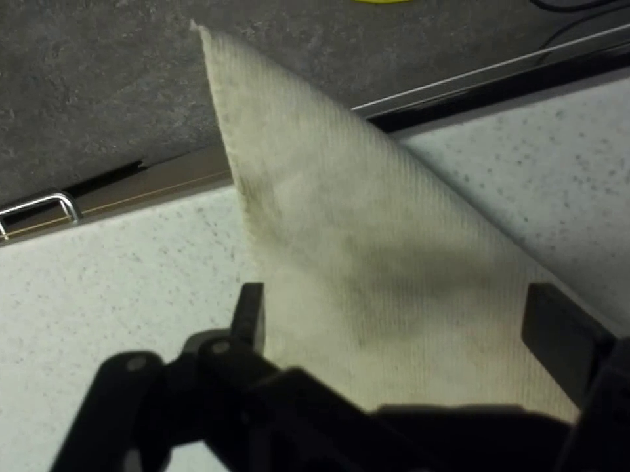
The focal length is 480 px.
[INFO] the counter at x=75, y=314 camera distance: 0.275 m.
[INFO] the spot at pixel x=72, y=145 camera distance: 1.302 m.
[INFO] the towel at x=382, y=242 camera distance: 0.200 m.
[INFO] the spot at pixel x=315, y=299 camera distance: 0.219 m.
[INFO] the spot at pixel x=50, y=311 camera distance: 0.280 m.
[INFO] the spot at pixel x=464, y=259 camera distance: 0.194 m.
